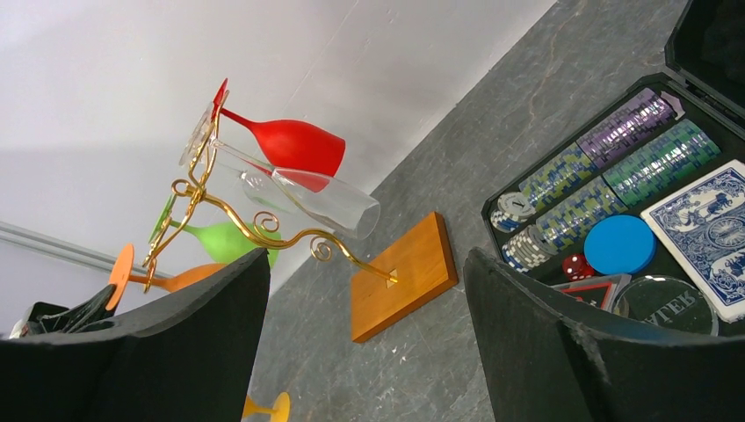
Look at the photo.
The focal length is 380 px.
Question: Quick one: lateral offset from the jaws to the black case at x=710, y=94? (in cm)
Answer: 25.7 cm to the right or so.

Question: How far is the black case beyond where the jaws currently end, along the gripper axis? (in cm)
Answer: About 16.6 cm along the axis.

